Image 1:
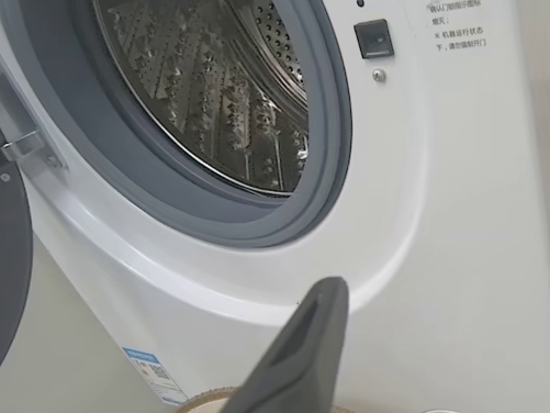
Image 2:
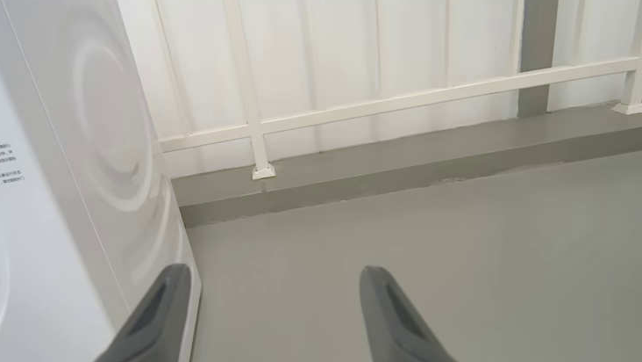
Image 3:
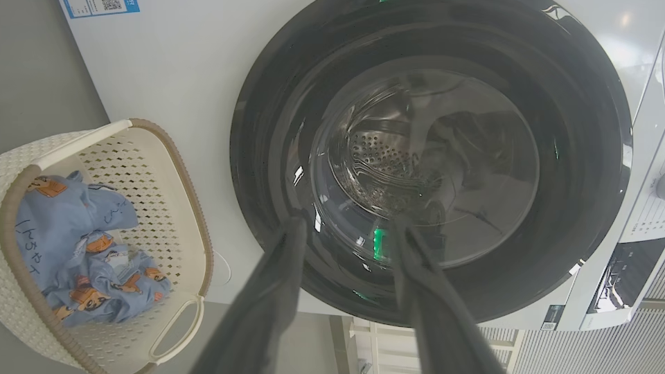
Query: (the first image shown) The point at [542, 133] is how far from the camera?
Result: 29.7cm
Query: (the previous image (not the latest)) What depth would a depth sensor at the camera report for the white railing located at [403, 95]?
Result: 137.2cm
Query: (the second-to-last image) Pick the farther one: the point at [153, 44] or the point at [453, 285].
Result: the point at [153, 44]
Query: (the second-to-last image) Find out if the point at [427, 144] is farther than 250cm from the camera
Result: no
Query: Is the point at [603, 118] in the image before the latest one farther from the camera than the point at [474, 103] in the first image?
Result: yes
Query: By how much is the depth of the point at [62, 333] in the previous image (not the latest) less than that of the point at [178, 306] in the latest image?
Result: 7.3cm
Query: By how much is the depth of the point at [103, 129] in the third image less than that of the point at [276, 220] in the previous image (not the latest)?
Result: 91.2cm
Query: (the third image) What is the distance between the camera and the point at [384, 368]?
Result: 219.4cm
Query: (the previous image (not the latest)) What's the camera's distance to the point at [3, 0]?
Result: 37.9cm
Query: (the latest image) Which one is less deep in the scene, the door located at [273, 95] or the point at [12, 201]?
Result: the point at [12, 201]
